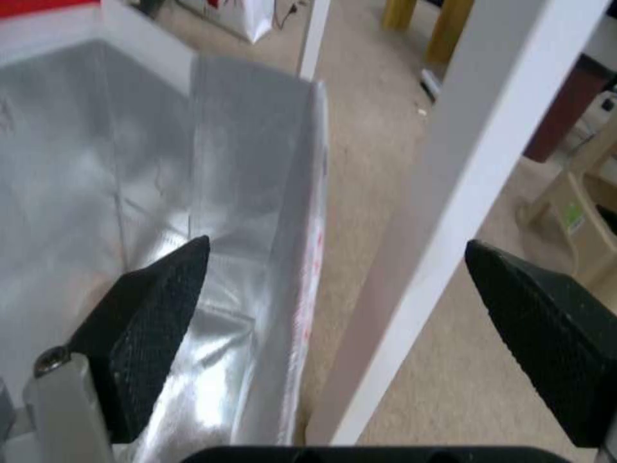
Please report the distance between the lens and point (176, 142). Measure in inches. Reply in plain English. Looking through the camera, point (176, 142) is about 11 in away.
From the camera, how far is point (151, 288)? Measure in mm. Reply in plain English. The z-distance from the camera to point (151, 288) is 80 mm.
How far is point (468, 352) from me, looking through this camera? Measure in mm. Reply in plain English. From the lens, point (468, 352) is about 498 mm away.
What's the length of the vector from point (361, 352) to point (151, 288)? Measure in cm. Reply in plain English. The actual distance between point (361, 352) and point (151, 288) is close to 18 cm.
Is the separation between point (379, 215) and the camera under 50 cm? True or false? False.
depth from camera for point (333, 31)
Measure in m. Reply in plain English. Along the camera's viewing axis, point (333, 31) is 1.32 m out.
